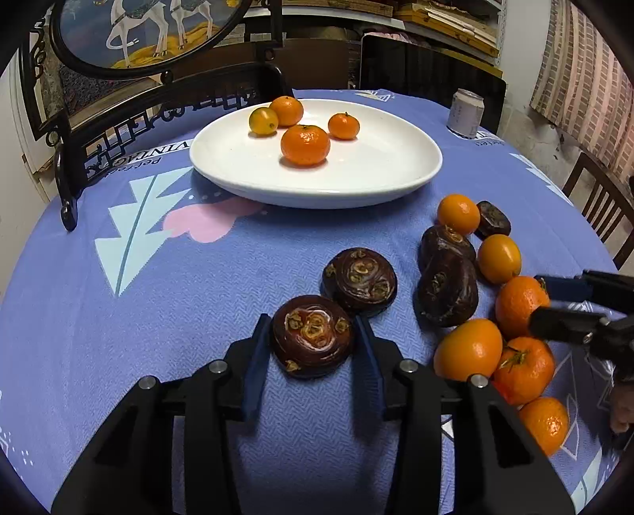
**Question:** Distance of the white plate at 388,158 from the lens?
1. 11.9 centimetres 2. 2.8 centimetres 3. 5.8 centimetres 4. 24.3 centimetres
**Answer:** 4.

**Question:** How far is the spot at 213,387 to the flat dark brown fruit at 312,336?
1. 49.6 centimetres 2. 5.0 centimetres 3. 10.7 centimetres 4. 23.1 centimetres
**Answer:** 2.

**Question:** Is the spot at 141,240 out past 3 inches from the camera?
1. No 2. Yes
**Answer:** 2.

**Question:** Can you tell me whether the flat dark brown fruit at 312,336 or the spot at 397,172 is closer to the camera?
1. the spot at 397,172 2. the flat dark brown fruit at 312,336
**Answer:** 2.

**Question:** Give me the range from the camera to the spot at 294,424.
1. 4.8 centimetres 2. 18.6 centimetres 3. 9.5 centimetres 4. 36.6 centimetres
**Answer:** 3.

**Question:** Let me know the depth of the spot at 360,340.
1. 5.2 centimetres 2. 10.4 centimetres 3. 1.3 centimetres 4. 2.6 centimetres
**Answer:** 2.

